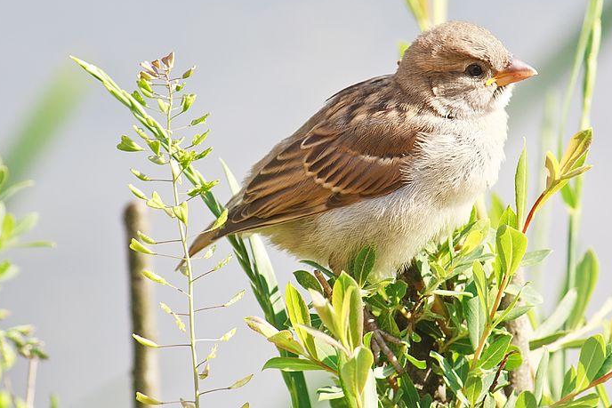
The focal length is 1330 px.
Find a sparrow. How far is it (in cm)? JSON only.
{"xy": [387, 157], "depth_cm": 37.6}
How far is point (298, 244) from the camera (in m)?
0.376
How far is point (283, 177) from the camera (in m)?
0.379
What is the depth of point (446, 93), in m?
0.397
